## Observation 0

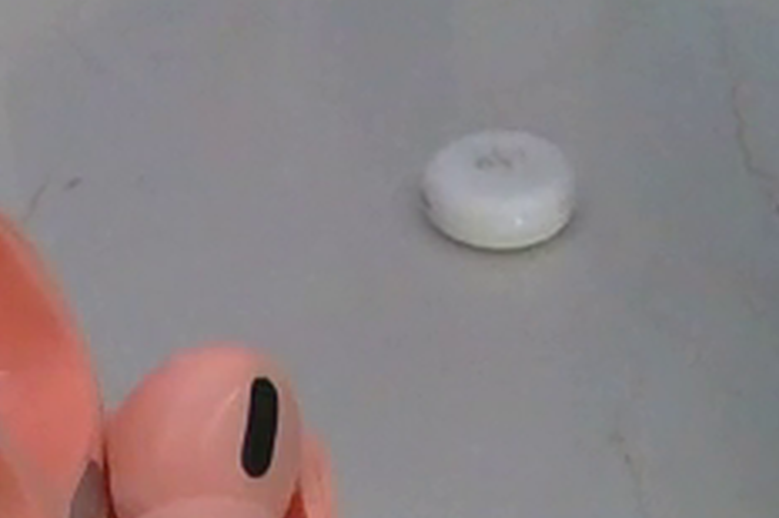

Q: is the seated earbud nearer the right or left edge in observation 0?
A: left
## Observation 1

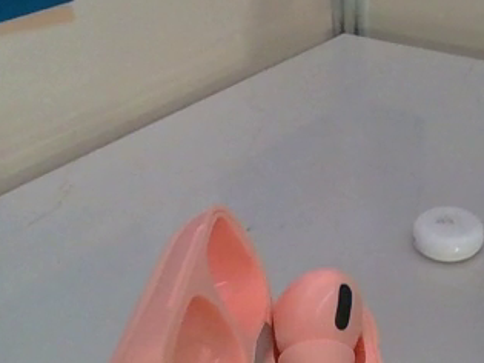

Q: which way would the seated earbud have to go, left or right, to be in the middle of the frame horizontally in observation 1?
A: left
